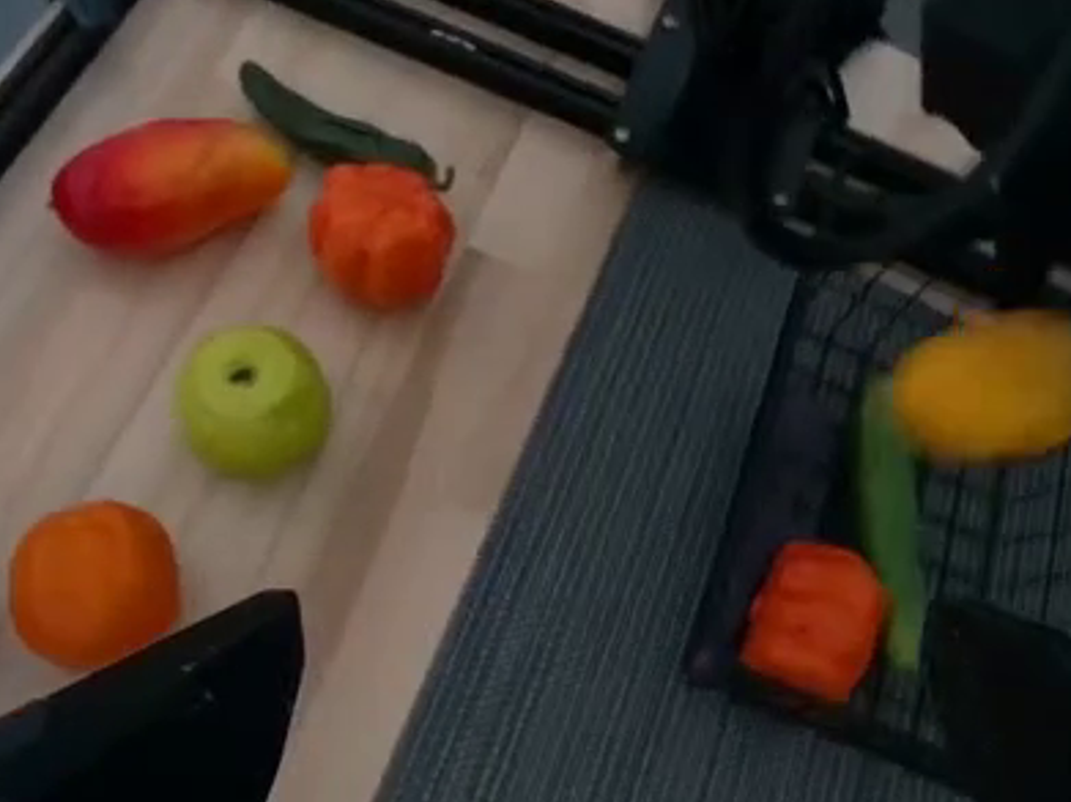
To grasp the orange-red pepper, the gripper must open about 58 mm.
The Euclidean distance from the orange-red pepper at column 820, row 606 to the green cucumber at column 886, row 455 measures 119 mm.
By my estimate, the orange-red pepper is 417 mm from the camera.
